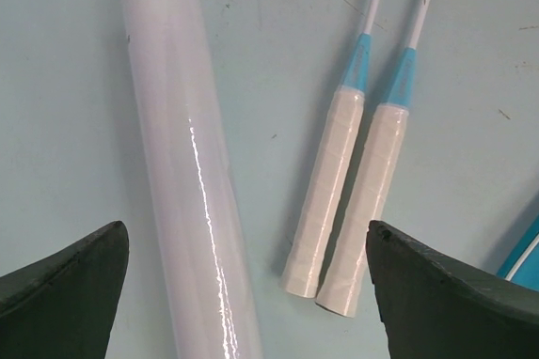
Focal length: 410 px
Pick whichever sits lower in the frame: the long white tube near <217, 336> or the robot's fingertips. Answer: The long white tube near <217, 336>
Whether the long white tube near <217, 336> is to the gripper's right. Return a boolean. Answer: False
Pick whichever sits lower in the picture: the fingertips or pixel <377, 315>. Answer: Pixel <377, 315>
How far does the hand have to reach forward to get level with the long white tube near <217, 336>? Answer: Approx. 17 millimetres
